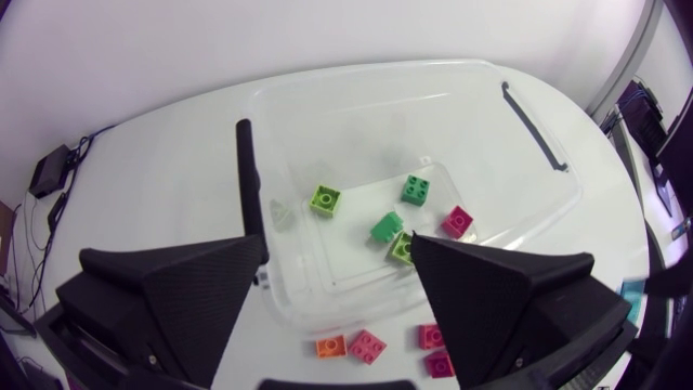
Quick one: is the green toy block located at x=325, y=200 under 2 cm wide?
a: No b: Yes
a
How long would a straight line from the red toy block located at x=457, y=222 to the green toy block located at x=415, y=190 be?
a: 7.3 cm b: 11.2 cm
a
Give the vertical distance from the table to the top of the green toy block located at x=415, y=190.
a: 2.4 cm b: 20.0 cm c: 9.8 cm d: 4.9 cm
a
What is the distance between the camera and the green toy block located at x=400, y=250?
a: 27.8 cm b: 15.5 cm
a
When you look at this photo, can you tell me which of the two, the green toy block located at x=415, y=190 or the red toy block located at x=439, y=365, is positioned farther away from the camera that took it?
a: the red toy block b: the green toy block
b
